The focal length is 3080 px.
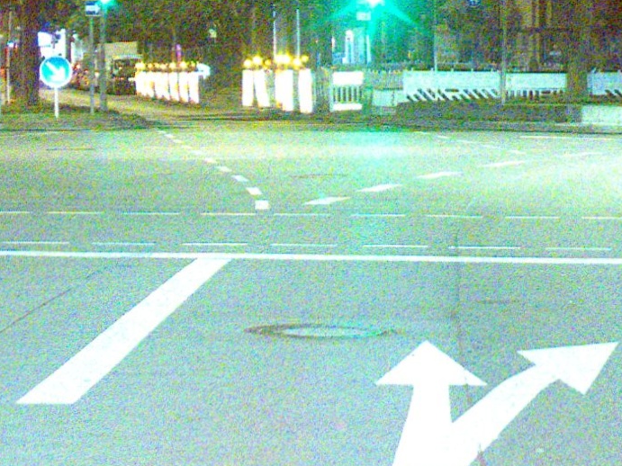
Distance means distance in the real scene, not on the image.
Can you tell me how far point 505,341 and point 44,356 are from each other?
2579 mm

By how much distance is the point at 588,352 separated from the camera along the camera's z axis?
53.1ft

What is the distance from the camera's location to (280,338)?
54.8 ft

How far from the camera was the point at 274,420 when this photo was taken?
43.5ft

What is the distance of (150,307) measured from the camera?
1869 cm

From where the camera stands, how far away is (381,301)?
18.9 metres

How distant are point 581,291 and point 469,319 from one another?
7.72ft

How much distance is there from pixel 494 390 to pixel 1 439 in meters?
2.82

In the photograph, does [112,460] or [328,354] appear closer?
[112,460]

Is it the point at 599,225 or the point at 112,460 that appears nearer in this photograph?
the point at 112,460

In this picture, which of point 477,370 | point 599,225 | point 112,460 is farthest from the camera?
point 599,225

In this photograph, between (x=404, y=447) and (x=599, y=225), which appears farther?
(x=599, y=225)

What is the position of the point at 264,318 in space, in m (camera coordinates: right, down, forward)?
(-0.27, 0.49, 17.86)

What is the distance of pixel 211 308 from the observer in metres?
18.6

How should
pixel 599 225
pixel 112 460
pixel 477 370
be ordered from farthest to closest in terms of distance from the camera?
pixel 599 225, pixel 477 370, pixel 112 460

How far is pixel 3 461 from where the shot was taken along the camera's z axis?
11.7 meters

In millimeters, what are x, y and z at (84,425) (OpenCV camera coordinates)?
(-931, 789, 12737)

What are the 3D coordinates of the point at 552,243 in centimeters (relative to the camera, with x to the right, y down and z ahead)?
(194, 8, 2479)

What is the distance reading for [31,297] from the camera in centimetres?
1936

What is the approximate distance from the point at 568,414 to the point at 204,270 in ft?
28.1

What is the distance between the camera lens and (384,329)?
17241 millimetres

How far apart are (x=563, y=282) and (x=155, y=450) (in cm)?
919

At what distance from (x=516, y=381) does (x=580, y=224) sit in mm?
12892
